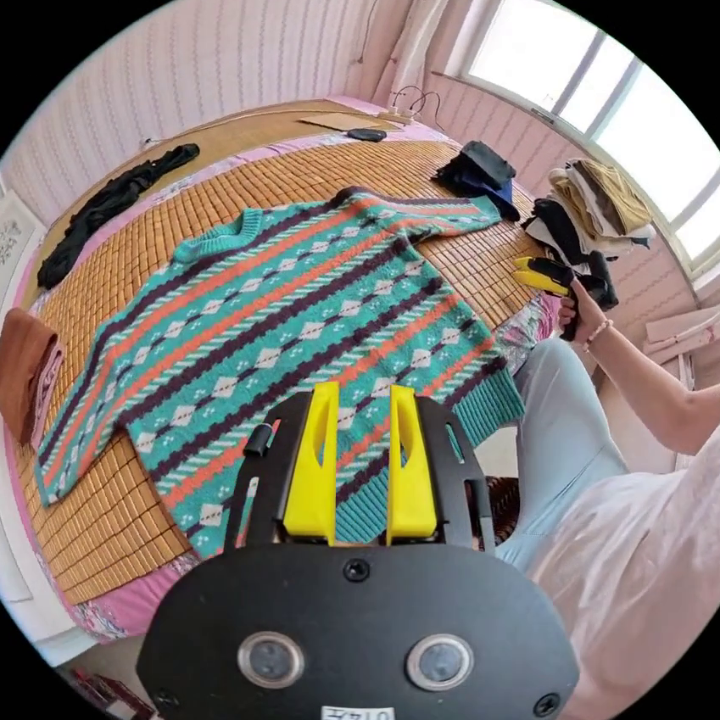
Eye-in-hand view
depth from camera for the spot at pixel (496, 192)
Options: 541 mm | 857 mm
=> 541 mm
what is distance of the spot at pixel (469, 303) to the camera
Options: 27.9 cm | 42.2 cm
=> 42.2 cm
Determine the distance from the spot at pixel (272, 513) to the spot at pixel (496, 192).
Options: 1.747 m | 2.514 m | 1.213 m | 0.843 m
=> 0.843 m
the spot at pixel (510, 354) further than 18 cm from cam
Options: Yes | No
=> Yes
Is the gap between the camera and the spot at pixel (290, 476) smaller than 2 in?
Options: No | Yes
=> No
